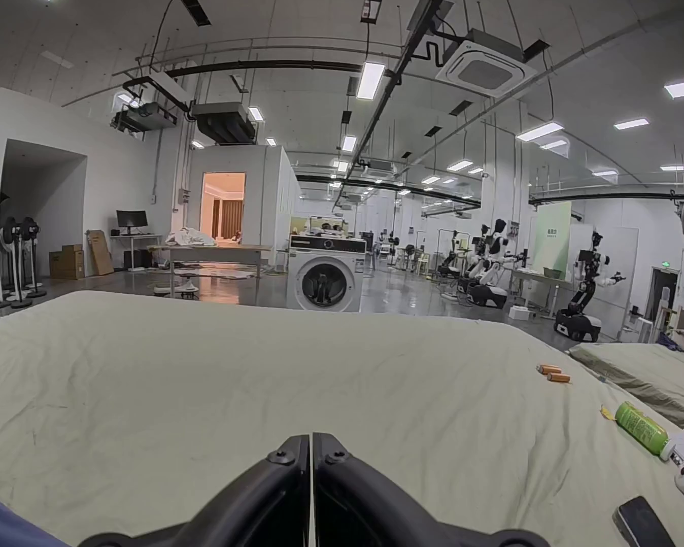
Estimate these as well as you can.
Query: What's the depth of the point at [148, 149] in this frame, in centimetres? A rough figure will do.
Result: 547
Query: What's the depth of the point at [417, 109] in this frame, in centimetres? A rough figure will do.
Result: 790
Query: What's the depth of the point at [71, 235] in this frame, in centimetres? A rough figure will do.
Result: 373
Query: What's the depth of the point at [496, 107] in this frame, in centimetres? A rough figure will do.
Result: 512
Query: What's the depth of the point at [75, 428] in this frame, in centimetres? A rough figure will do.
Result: 24
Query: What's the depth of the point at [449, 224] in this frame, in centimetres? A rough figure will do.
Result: 818
